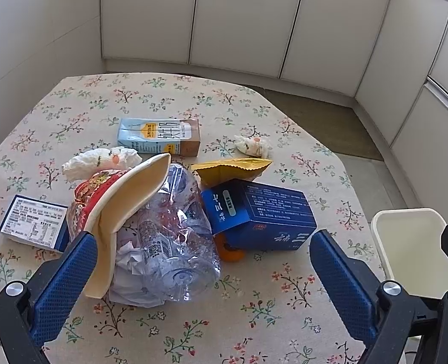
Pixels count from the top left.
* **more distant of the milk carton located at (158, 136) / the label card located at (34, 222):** the milk carton
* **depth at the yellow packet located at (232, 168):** 10 inches
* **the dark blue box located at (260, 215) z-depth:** 10 inches
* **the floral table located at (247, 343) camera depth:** 9 inches
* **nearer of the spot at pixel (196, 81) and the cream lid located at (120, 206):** the cream lid located at (120, 206)
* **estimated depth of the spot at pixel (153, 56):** 39 inches
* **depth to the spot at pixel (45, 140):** 14 inches
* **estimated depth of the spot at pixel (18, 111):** 20 inches
